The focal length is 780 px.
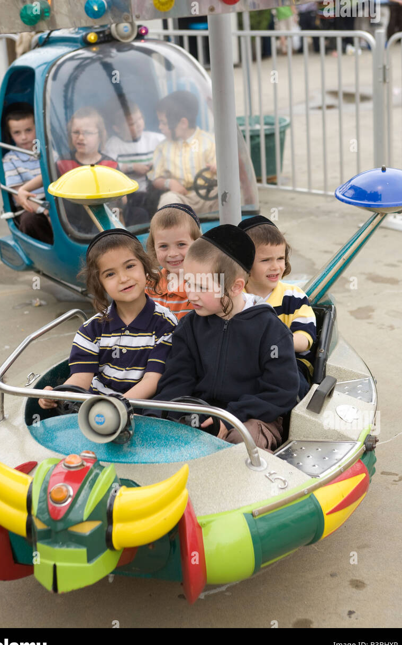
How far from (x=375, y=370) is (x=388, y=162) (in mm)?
2727

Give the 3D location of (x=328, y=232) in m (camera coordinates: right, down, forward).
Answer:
(0.95, -0.67, 5.84)

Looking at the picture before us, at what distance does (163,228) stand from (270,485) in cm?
116

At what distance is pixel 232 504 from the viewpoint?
7.09 feet

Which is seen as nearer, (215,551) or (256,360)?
(215,551)

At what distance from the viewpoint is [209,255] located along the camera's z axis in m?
2.46

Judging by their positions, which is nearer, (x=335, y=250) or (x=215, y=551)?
(x=215, y=551)

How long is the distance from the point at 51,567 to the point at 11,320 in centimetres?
297

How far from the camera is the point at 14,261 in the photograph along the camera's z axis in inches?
190

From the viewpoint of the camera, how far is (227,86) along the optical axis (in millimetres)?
3043

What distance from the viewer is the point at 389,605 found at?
2.38 m

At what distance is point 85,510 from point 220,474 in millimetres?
463

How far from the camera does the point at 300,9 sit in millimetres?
16163

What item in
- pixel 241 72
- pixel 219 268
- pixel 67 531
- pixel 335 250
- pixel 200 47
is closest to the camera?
pixel 67 531

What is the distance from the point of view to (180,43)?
13520 millimetres

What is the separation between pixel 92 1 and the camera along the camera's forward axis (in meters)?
2.21

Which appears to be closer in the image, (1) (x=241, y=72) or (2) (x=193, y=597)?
(2) (x=193, y=597)

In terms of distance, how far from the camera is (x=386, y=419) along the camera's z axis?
340cm

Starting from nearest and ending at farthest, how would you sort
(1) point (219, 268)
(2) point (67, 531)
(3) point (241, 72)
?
(2) point (67, 531), (1) point (219, 268), (3) point (241, 72)

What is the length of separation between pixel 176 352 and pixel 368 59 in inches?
530

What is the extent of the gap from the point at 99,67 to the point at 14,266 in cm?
132

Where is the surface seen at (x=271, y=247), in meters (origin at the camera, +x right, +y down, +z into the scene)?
(0.25, -0.27, 2.79)

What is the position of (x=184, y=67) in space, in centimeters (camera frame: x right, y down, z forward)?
(-10, -161, 490)
